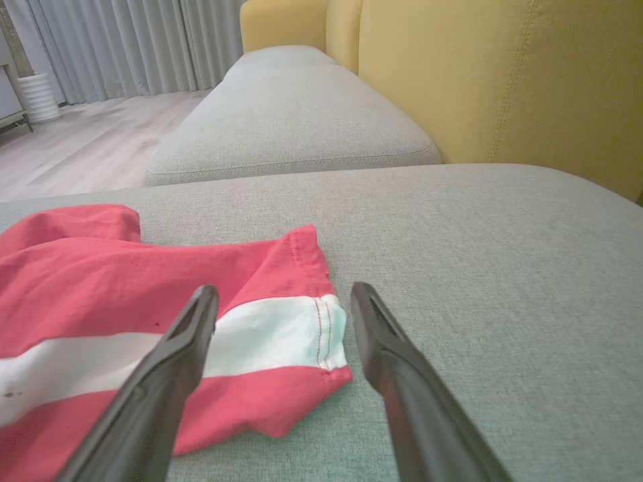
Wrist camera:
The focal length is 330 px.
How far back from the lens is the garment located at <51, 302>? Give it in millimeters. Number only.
143
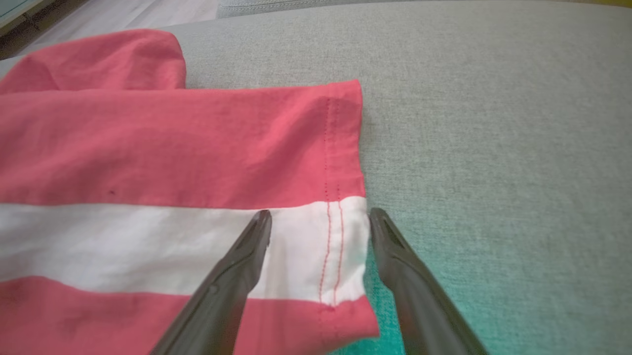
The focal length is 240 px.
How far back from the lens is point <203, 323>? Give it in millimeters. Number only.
61
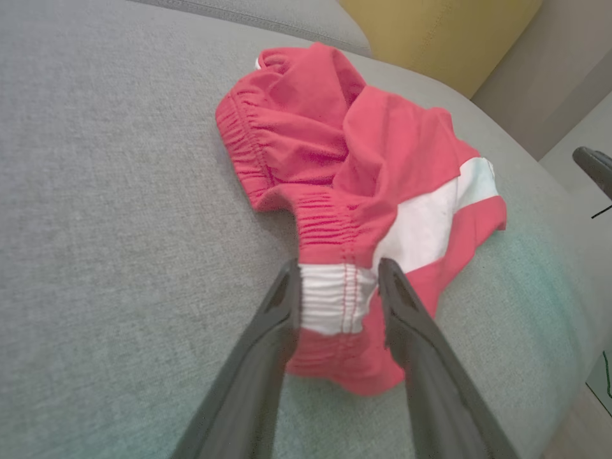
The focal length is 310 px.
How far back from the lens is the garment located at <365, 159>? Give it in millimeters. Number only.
142
